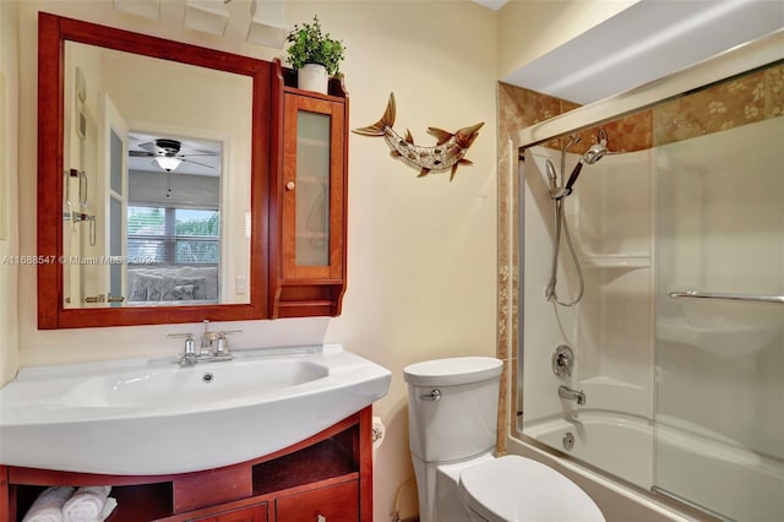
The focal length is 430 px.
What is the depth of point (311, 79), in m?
1.516
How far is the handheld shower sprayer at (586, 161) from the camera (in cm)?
209.6
